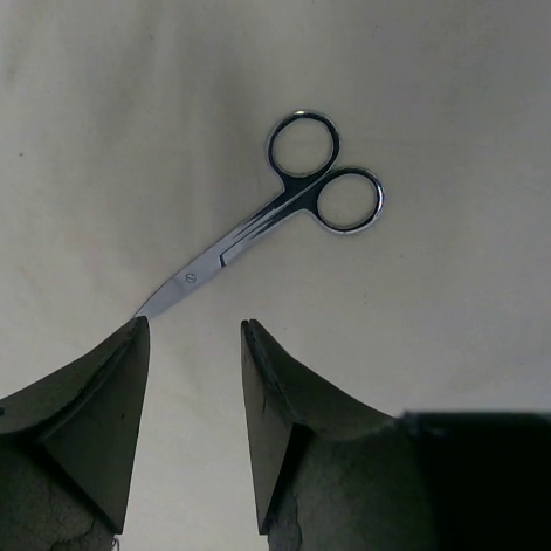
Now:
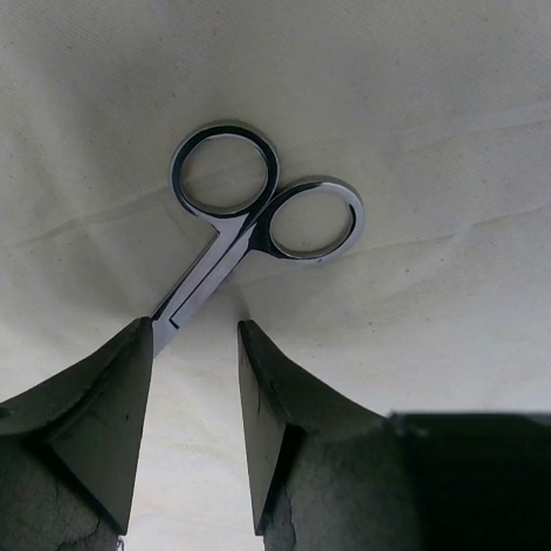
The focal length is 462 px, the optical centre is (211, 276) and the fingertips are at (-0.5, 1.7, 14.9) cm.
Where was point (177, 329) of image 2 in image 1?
[222, 266]
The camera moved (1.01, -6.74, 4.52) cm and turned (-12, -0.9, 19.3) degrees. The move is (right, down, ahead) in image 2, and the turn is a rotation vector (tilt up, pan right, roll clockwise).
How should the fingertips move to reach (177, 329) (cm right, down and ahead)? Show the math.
Match in image 1: (222, 266)
Lens distortion: small
Corrected for the turn = (222, 266) rotated by (12, 0.9, -19.3) degrees = (209, 165)
Disparity in y = 165 - 329 = -164 px
Pixels from centre = 165 - 276 = -111 px
Depth = (focal length * move down - pixels from centre * move ahead) / disparity = (462 * (-6.74) - (-111) * 4.52) / (-164) = (-3113.88 - (-501.72)) / (-164) = -2612.16 / (-164) = 15.9 cm
Right of the camera = (x - centre x) * depth / focal length = (177 - 211) * 15.9 / 462 = -1.2 cm
Down from the camera = (y - centre y) * depth / focal length = (329 - 276) * 15.9 / 462 = 1.8 cm
Offset = (right, down, depth) - fingertips = (-1.2, 1.8, 15.9) - (-0.5, 1.7, 14.9) = (-0.7, 0.1, 1.0) cm
Would the fingertips close on that exact spot? maybe
